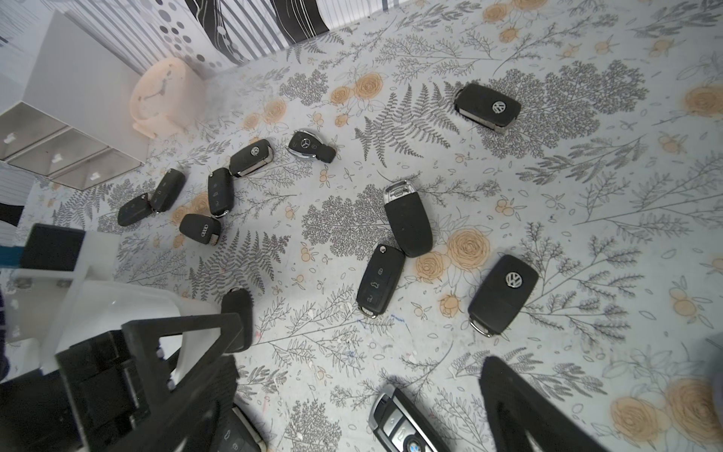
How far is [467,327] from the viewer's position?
23.6 centimetres

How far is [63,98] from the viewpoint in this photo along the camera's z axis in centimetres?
35.2

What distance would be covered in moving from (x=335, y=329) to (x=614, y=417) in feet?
0.766

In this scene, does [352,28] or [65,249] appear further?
[352,28]

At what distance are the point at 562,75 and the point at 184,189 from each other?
519mm

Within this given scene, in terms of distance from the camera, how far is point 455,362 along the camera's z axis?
0.231m

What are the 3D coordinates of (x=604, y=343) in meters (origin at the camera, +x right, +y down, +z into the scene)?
(0.198, 0.088, 0.203)

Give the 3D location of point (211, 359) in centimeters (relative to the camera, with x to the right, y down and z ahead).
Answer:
(-11.2, 9.5, 19.3)

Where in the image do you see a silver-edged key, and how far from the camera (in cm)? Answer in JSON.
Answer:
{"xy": [399, 430], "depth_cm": 21.5}

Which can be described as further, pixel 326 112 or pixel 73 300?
pixel 326 112

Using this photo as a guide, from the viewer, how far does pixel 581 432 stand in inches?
2.46

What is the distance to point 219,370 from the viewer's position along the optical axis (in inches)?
3.33

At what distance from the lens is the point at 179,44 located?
439 millimetres

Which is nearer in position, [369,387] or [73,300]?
[73,300]

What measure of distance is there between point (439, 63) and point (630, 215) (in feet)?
0.819

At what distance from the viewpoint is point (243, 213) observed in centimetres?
35.1

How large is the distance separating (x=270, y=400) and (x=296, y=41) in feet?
1.655

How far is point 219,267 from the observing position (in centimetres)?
33.8
